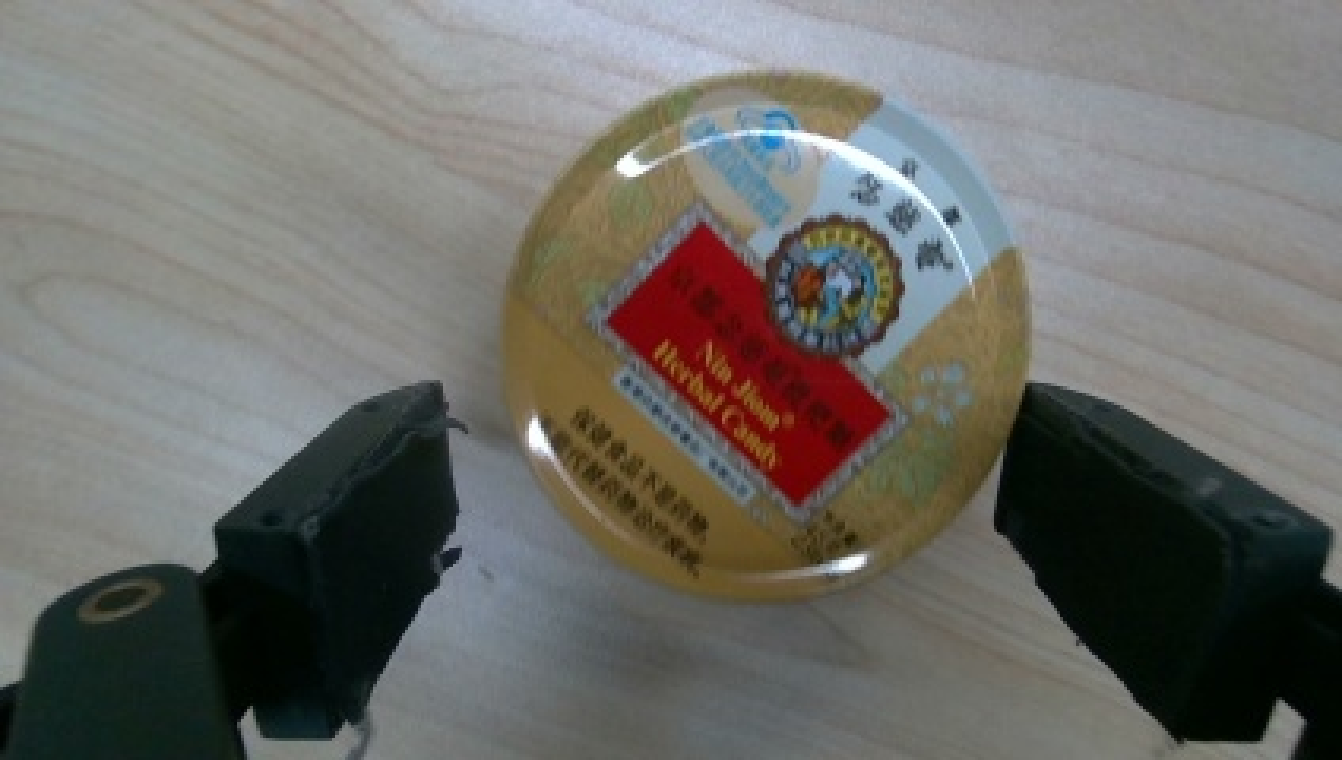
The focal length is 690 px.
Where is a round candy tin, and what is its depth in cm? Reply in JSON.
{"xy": [767, 315], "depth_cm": 8.7}
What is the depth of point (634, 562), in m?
0.09
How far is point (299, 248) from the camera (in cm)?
10.7
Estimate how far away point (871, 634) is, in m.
0.12
